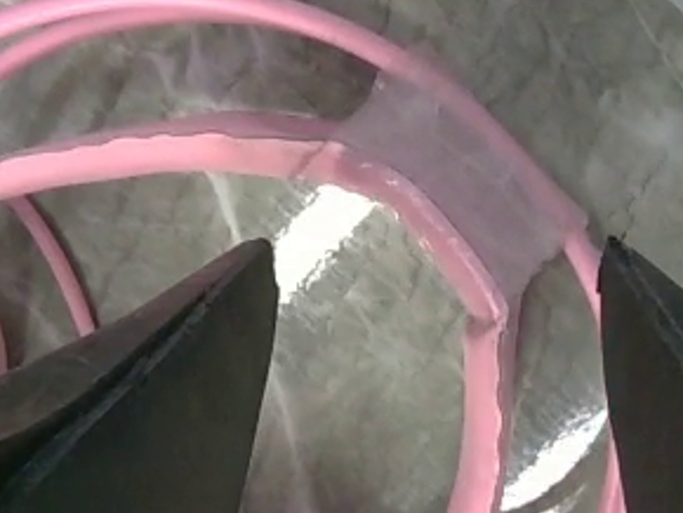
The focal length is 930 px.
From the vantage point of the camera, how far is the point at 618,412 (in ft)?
0.42

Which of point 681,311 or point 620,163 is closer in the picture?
point 681,311

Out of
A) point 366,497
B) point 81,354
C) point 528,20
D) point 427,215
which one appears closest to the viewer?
point 81,354

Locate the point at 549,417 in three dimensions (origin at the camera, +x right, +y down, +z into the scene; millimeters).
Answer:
(49, 37, 217)

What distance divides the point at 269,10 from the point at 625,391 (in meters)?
0.11

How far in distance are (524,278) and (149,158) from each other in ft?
0.23

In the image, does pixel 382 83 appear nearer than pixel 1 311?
Yes

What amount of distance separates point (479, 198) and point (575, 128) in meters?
0.04

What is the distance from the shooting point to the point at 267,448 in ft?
0.80

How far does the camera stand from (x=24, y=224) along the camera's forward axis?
9.45 inches

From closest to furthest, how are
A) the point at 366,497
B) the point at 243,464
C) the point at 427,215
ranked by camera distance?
the point at 243,464 → the point at 427,215 → the point at 366,497

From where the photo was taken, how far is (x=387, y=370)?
0.23 metres

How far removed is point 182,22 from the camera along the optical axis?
0.693ft

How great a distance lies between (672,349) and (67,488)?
0.06 metres

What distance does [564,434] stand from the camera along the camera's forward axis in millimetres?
218

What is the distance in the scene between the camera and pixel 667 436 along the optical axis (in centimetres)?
9.5

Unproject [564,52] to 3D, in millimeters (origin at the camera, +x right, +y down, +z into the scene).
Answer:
(47, -43, 188)

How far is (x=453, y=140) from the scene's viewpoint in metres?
0.17

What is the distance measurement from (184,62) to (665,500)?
0.502ft

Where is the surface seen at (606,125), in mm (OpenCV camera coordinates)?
(56, -28, 191)

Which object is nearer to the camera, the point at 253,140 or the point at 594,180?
the point at 253,140

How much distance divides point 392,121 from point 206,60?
0.07 meters

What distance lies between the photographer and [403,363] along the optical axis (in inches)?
8.82
